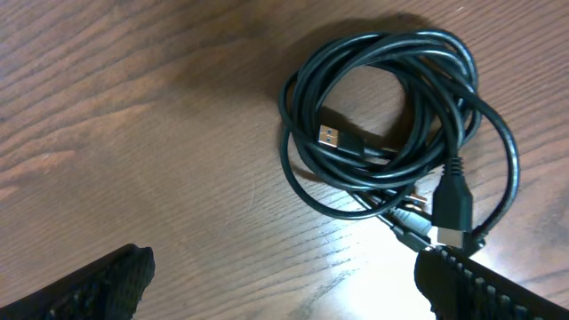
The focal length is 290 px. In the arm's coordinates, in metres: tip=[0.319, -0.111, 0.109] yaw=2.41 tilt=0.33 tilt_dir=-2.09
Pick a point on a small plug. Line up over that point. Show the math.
Small plug: at (451, 196)
Where the gripper would land: (296, 187)
Error right in the picture ≈ 0.090 m
Error up in the picture ≈ 0.004 m
Picture right, in the arm's axes = (cos(yaw), sin(yaw)) = (cos(2.41), sin(2.41)) = (-0.744, 0.668)
Picture up, in the arm's axes = (-sin(yaw), cos(yaw)) = (-0.668, -0.744)
Move = error right · picture right + error up · picture up = 0.090 · (-0.744, 0.668) + 0.004 · (-0.668, -0.744) = (-0.070, 0.057) m
Goal = tip + move = (0.319, -0.111) + (-0.070, 0.057) = (0.249, -0.054) m
Distance to move = √((-0.070)² + 0.057²) = 0.090 m
Lined up before moving (within 0.02 m)? 0.090 ≥ 0.02, so no
